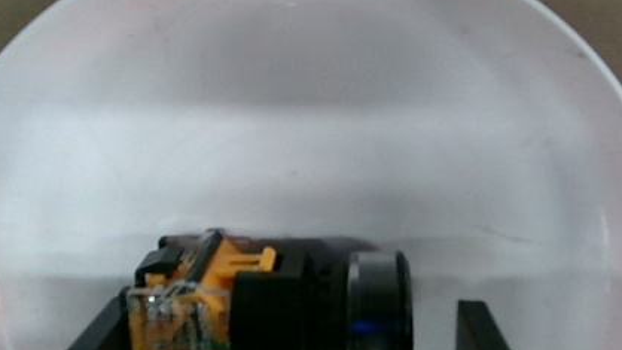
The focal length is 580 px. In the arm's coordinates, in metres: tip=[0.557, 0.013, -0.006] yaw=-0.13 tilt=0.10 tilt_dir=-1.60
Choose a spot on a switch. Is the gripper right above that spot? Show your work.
Switch: pixel (259, 337)
Where the gripper would land: (305, 317)
Offset right in the image ≈ -0.008 m
Offset up in the image ≈ 0.016 m, after correcting for the viewing angle (in raw pixels, the point is below the landing spot)
Image right, in the arm's axes = (cos(yaw), sin(yaw)) = (cos(-0.13), sin(-0.13)) = (0.992, -0.130)
Image up, in the arm's axes = (-sin(yaw), cos(yaw)) = (0.130, 0.992)
Move = offset right * image right + offset up * image up = -0.008 * (0.992, -0.130) + 0.016 * (0.130, 0.992) = (-0.006, 0.017) m
Target = tip + move = (0.557, 0.013) + (-0.006, 0.017) = (0.551, 0.030) m
Distance to move = sqrt((-0.006)^2 + 0.017^2) = 0.018 m
Lined up (within 0.02 m)? 0.018 < 0.02, so yes
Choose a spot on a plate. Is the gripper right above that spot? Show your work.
Plate: pixel (308, 78)
Where the gripper would land: (305, 317)
Offset right in the image ≈ 0.003 m
Offset up in the image ≈ 0.070 m
Image right, in the arm's axes = (cos(yaw), sin(yaw)) = (cos(-0.13), sin(-0.13)) = (0.992, -0.130)
Image up, in the arm's axes = (-sin(yaw), cos(yaw)) = (0.130, 0.992)
Move = offset right * image right + offset up * image up = 0.003 * (0.992, -0.130) + 0.070 * (0.130, 0.992) = (0.012, 0.069) m
Target = tip + move = (0.557, 0.013) + (0.012, 0.069) = (0.569, 0.082) m
Distance to move = sqrt(0.012^2 + 0.069^2) = 0.070 m
Lined up (within 0.02 m)? 0.070 >= 0.02, so no
